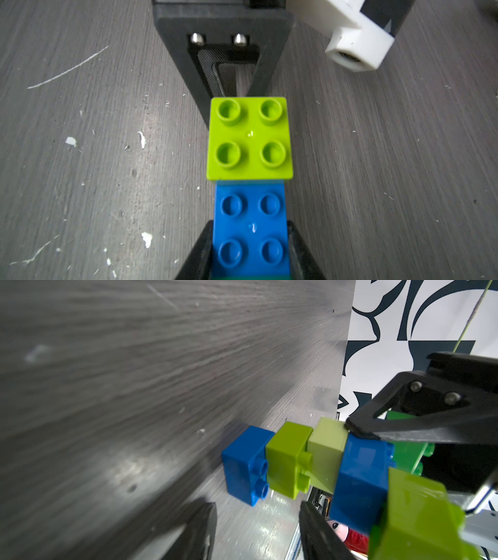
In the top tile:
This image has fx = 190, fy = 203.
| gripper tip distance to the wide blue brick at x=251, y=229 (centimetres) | 2 |
